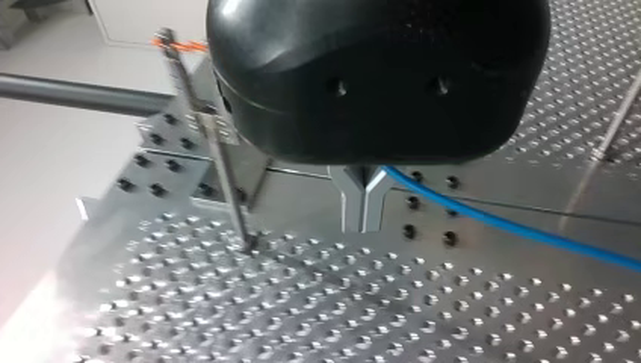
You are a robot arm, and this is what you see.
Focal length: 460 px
The camera sees the post at pixel (219, 159) at a depth of 282 millimeters.
Of the two, pixel (564, 186) and pixel (52, 220), the farther is pixel (52, 220).
The picture puts pixel (596, 126) at a depth of 437 millimeters.
